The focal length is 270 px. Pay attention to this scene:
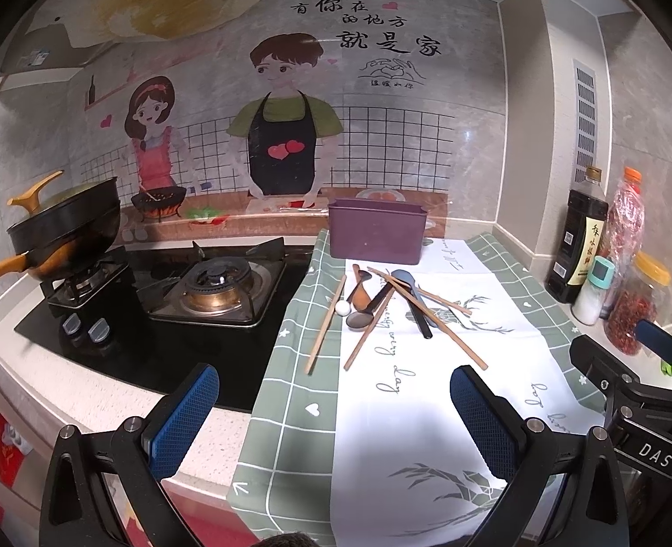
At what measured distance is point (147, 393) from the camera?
0.241 meters

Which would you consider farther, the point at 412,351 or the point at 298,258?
the point at 298,258

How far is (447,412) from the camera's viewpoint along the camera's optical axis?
233mm

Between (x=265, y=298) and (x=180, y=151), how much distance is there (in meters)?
0.501

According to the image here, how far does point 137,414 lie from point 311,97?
2.126 feet

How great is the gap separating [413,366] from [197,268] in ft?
1.269

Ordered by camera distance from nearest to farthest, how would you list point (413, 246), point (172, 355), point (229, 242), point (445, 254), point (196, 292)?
point (172, 355) < point (196, 292) < point (413, 246) < point (445, 254) < point (229, 242)

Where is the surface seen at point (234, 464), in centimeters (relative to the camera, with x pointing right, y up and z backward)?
(-9.0, -16.8, -18.7)

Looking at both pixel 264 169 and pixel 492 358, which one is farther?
pixel 264 169

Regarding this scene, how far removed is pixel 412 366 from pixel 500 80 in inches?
26.49

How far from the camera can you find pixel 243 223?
0.659 meters

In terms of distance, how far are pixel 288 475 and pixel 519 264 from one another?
551 mm

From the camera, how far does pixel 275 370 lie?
0.900 feet

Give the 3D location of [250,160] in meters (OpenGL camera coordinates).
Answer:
(-0.204, 0.273, -0.595)

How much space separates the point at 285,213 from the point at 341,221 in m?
0.204

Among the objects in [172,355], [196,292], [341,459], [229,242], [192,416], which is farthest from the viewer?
[229,242]

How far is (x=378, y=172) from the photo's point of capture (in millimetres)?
595

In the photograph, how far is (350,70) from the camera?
19.02 inches

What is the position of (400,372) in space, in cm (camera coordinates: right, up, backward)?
(7.2, -11.0, -28.6)

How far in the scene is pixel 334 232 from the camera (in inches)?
20.38

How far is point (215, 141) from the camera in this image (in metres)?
0.572

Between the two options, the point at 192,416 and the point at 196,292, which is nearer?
the point at 192,416

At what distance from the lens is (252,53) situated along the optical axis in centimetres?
46.4
